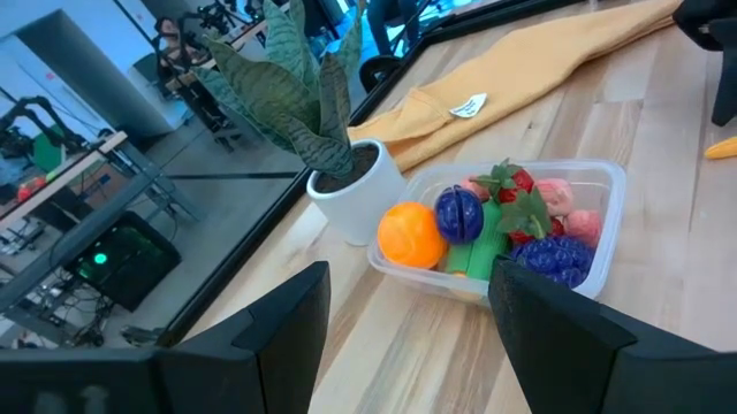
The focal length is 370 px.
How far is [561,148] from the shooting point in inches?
14.44

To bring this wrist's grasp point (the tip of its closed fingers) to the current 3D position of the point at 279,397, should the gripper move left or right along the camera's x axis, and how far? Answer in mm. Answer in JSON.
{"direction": "left", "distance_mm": 27}

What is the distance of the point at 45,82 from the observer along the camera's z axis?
4414 millimetres

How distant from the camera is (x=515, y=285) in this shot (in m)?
0.087

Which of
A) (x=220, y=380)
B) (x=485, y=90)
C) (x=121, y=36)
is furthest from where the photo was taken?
(x=121, y=36)

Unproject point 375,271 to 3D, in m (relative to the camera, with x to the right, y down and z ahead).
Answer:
(0.004, 0.060, 0.369)

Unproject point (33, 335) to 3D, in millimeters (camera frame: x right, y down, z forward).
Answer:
(-2451, 900, 2676)

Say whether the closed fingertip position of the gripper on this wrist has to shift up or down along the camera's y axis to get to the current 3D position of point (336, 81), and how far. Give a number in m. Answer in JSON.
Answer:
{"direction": "up", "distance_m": 0.127}

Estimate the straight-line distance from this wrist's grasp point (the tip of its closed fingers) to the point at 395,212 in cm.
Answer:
17.9

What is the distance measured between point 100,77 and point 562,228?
5894mm

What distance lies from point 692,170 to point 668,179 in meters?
0.017

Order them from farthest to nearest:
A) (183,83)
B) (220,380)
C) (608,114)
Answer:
1. (183,83)
2. (608,114)
3. (220,380)

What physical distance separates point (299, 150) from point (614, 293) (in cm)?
27.3

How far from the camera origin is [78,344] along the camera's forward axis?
251.5cm

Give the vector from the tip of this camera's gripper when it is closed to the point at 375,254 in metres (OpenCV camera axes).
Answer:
(-0.007, 0.016, 0.191)

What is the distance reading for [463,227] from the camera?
0.253 meters

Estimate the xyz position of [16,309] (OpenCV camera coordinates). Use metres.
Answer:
(-2.403, 0.668, 2.497)

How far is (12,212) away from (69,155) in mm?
636

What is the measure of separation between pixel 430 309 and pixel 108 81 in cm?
580.8

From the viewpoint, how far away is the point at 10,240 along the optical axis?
9.388ft

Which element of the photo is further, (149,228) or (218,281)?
(149,228)

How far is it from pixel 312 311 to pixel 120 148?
317.0 centimetres

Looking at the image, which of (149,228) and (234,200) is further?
(234,200)

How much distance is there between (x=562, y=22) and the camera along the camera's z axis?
50.2cm

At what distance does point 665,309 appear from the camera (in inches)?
8.83

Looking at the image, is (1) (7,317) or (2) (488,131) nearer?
(2) (488,131)

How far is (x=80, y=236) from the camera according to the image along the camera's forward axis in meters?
2.422
